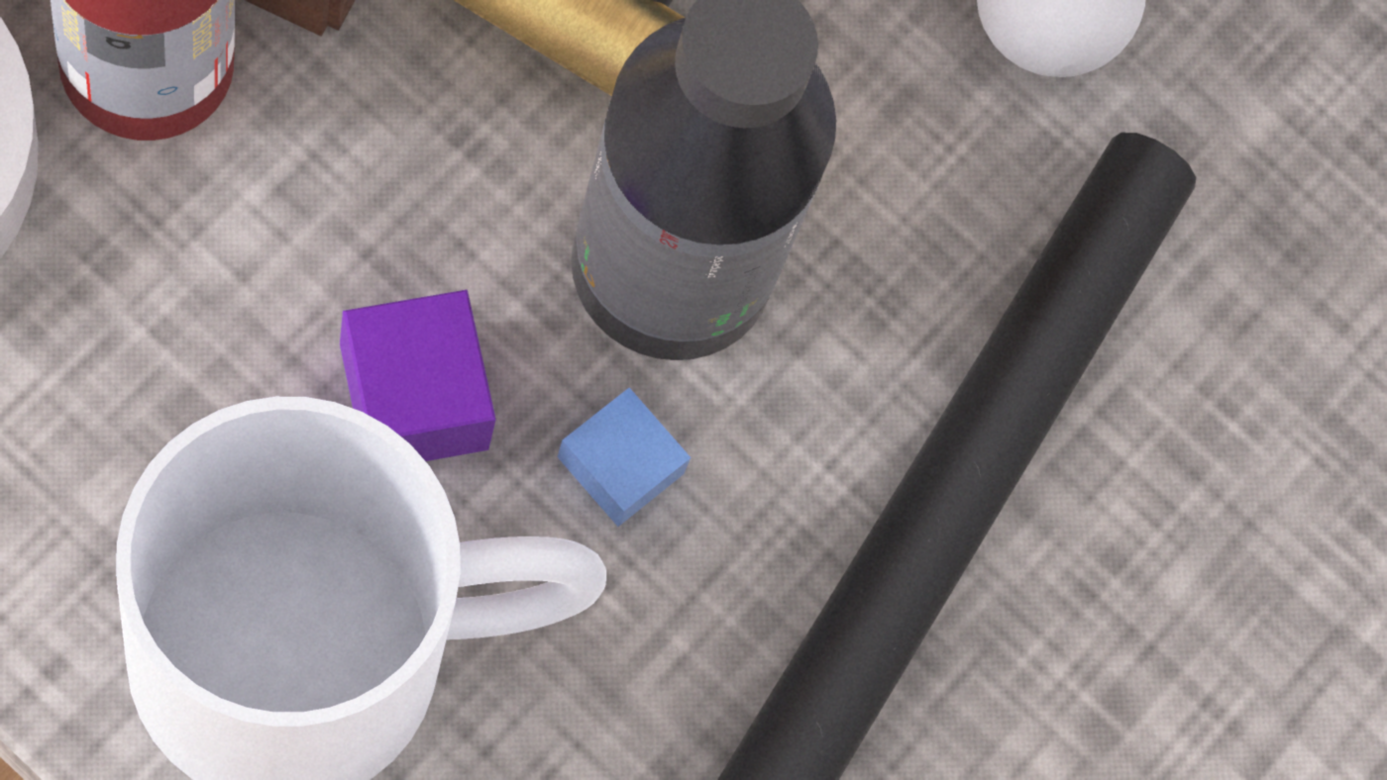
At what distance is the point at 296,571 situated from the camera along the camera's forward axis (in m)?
0.85

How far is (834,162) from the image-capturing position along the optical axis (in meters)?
0.91

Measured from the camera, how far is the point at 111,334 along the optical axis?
86.6 centimetres

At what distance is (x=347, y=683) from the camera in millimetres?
842

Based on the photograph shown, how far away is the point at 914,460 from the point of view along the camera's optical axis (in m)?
0.87

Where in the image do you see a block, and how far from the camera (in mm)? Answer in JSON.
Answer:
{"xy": [623, 456], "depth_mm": 858}

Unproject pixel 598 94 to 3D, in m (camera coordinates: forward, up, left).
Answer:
(0.903, 0.077, 0.025)

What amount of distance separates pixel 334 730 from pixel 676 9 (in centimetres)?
24.1

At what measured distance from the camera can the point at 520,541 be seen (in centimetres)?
78.4

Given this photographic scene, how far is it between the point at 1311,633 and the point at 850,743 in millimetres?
129

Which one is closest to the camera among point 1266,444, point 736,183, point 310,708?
point 736,183

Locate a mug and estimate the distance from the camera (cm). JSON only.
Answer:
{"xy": [309, 592], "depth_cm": 84.8}

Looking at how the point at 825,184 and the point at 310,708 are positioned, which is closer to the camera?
the point at 310,708

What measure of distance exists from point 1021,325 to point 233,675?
0.21 meters

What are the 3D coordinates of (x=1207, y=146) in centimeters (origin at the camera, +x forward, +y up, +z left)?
(92.1, 6.5, -13.6)

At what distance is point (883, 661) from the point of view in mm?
840

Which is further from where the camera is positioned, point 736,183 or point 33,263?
point 33,263

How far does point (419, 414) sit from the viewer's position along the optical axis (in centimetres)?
84.2

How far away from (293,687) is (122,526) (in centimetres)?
9.3
